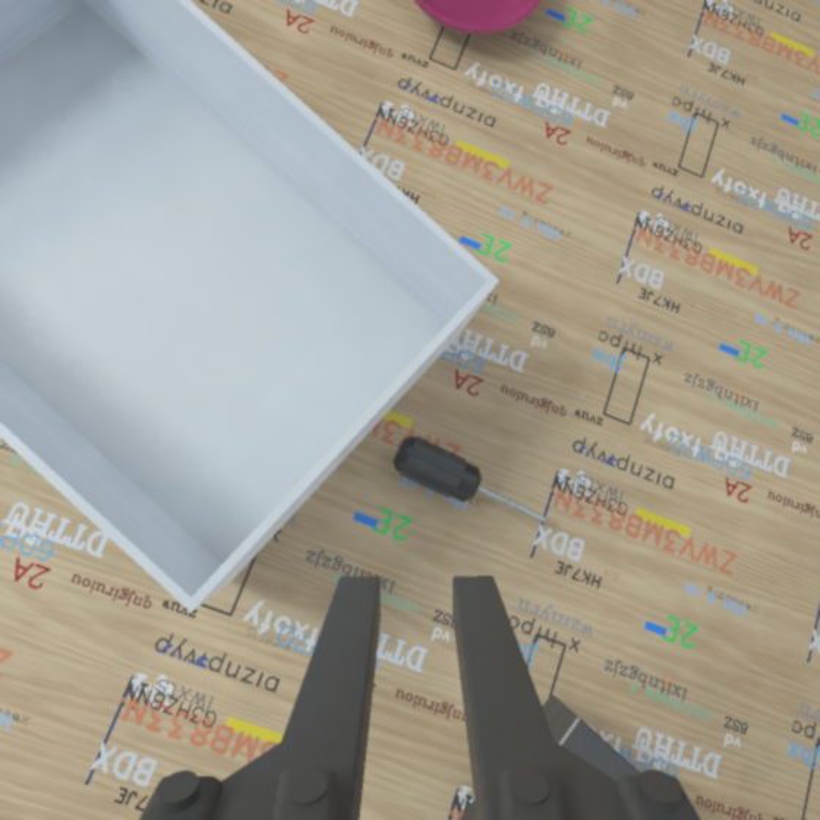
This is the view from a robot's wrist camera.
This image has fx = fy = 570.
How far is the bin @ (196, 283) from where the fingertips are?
That's about 22 centimetres.
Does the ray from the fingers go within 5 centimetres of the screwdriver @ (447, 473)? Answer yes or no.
yes
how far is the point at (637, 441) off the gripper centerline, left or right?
12 centimetres right, approximately.
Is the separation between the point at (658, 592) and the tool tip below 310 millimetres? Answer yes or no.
yes
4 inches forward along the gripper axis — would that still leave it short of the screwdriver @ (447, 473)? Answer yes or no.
yes
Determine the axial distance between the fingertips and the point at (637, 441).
About 18 centimetres, forward only.
